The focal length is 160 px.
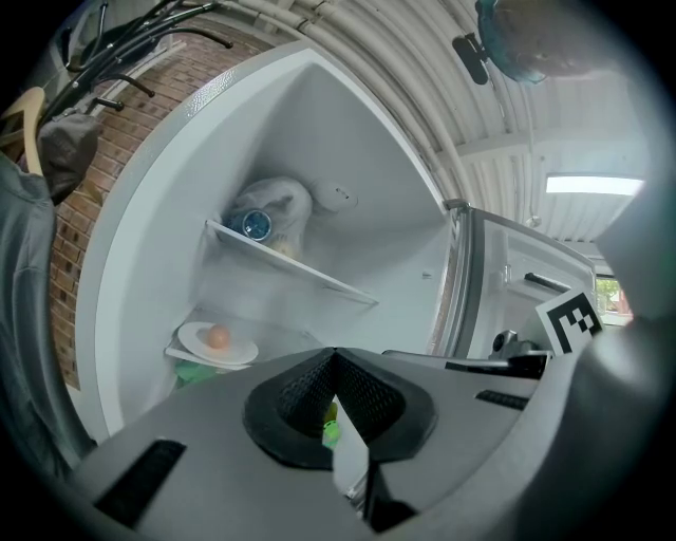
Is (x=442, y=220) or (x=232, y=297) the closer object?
(x=442, y=220)

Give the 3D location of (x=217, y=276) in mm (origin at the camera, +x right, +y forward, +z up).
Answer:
(-356, 419, -18)

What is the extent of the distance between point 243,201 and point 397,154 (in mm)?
317

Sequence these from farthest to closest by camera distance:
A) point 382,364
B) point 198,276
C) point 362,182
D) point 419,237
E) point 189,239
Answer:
point 419,237
point 362,182
point 198,276
point 189,239
point 382,364

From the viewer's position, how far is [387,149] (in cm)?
22.5

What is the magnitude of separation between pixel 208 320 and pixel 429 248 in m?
0.654

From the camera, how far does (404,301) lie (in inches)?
14.42

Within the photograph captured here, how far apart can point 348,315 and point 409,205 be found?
36.0cm

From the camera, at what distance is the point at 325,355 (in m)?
0.095

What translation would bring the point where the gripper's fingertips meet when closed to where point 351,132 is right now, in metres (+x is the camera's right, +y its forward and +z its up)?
(0.019, 0.102, 0.279)

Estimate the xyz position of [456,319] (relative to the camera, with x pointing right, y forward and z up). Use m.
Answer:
(0.234, 0.255, -0.094)

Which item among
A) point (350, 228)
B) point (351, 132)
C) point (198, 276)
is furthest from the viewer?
point (350, 228)

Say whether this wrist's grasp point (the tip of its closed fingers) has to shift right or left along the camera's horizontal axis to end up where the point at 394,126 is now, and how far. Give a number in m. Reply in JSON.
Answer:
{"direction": "right", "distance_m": 0.086}

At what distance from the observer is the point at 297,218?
0.371m

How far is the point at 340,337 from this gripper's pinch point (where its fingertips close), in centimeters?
40.4

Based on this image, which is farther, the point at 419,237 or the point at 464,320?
the point at 419,237

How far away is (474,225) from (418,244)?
144 millimetres

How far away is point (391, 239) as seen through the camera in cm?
46.6

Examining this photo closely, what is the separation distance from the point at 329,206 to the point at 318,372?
42.3 cm

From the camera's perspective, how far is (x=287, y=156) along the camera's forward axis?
0.290m

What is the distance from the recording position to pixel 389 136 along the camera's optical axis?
20.1cm

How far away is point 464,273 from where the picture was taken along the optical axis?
275mm

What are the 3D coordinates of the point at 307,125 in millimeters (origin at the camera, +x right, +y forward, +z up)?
(-45, 212, 245)

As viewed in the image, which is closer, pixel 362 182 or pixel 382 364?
pixel 382 364

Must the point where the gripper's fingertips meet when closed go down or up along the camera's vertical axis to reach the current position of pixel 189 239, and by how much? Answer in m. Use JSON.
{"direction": "up", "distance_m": 0.090}

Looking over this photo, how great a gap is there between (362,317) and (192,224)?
0.432 metres

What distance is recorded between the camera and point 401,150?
21.8cm
